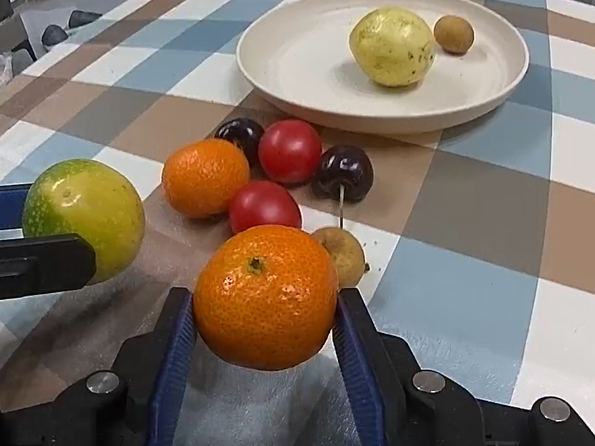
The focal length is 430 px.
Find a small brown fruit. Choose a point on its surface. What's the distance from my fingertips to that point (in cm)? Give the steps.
Where the fingertips would meet: at (268, 315), depth ≈ 12.9 cm
Small brown fruit: at (346, 247), depth ≈ 15.6 cm
Ahead = object depth - fingertip depth = 15.6 - 12.9 = 2.7 cm
Right of the fingertips ≈ 2.9 cm
Down from the fingertips ≈ -1.8 cm
Straight-line distance = √(ahead² + right² + down²) = √(2.7² + 2.9² + (-1.8)²) = 4.4 cm
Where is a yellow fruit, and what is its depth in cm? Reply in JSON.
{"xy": [389, 43], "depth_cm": 22.6}
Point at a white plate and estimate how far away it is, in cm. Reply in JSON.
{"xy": [296, 56], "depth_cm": 30.8}
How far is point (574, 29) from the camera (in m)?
0.30
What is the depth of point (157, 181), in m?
0.24
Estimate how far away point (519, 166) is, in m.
0.20
